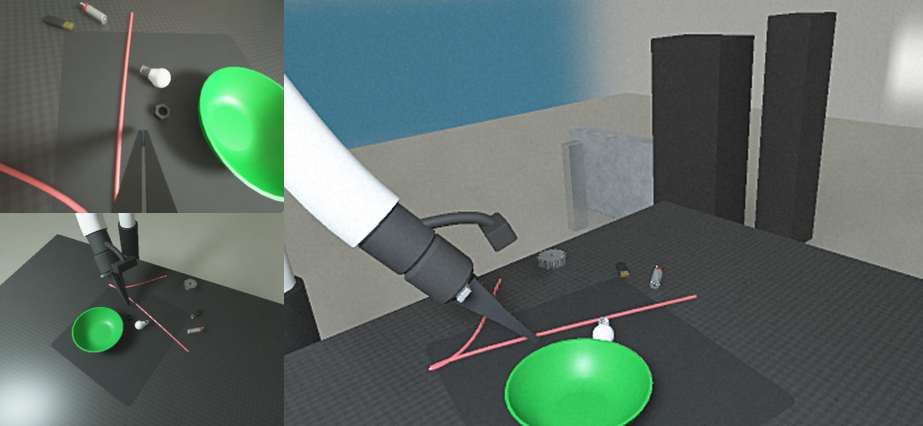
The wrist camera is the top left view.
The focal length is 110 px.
The straight-line distance between the gripper tips and the USB stick is 213mm.
The bowl is positioned to the gripper's right.
The depth of the bulb is 151mm.
Relative to the camera, the nut sits at a depth of 155mm.
